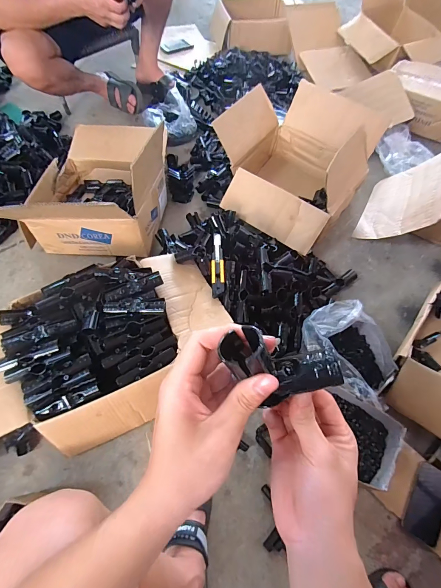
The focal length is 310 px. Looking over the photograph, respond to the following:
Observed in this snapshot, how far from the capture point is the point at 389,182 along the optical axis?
111.2 cm

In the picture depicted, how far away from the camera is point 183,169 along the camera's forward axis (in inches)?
44.44

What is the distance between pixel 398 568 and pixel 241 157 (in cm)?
106.6

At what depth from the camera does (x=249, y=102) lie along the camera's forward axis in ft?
3.155

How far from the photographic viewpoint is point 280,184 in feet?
3.935

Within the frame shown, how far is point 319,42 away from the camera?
5.193 ft

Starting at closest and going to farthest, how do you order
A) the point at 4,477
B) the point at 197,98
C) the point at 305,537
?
the point at 305,537
the point at 4,477
the point at 197,98

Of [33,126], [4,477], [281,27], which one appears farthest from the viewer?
[281,27]

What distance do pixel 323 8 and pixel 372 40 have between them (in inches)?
12.42

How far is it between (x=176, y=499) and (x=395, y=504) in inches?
26.37

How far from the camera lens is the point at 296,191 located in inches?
46.79

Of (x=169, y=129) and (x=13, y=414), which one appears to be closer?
(x=13, y=414)

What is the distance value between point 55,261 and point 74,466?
57.2cm

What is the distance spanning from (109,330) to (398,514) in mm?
718

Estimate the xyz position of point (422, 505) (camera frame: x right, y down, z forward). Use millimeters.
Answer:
(426, 445, 655)

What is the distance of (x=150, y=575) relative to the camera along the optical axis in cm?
40.9

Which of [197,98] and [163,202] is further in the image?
[197,98]

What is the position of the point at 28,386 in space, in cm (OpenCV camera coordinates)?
(-36.5, 17.7, 59.3)

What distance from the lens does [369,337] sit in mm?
800

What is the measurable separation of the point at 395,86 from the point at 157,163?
1.013 metres

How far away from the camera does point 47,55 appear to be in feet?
3.256

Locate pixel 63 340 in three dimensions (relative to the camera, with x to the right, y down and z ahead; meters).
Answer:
(-0.318, 0.095, 0.631)

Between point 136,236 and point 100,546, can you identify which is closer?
point 100,546
